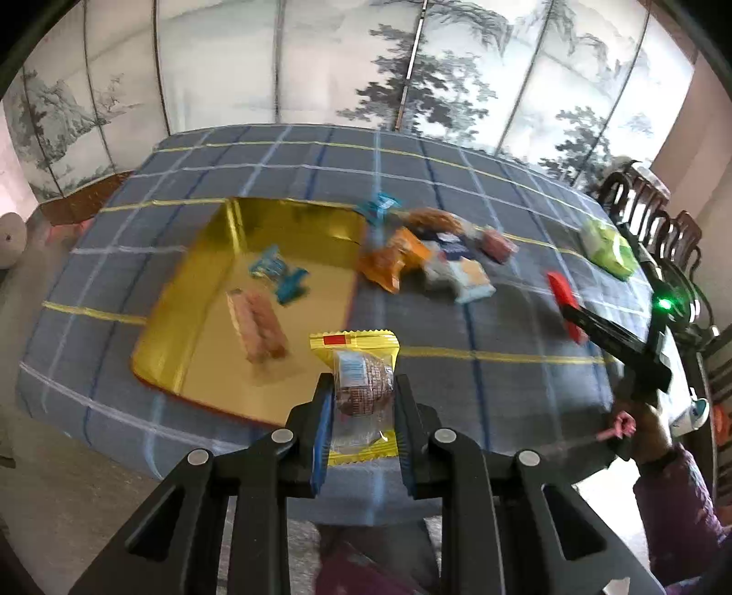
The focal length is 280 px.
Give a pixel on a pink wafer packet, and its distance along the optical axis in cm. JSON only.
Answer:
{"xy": [262, 326], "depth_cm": 25.0}

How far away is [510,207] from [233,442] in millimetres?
574

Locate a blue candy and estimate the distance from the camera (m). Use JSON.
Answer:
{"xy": [279, 272], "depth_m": 0.287}

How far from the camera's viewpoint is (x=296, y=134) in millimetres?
526

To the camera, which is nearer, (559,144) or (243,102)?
(243,102)

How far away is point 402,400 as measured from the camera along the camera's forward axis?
0.10m

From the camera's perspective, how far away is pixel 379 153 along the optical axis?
19.94 inches

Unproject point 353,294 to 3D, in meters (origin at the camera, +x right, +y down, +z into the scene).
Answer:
(-0.012, -0.018, 0.306)

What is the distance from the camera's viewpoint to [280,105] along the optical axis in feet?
2.88

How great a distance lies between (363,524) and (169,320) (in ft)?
0.86

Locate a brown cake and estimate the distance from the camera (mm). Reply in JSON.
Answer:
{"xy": [362, 375], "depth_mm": 112}

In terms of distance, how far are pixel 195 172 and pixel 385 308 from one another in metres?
0.44

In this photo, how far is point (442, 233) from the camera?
35.8 centimetres

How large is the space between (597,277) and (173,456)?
684 millimetres

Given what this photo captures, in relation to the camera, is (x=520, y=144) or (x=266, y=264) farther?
(x=520, y=144)

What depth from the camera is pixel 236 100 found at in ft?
2.67

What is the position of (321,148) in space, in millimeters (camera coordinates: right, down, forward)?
(-87, -323, 492)

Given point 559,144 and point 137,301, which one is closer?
point 137,301

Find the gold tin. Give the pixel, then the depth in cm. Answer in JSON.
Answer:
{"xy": [201, 279], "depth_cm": 28.8}

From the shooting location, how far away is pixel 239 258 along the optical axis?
31.3 cm

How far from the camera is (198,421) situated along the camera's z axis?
208 millimetres
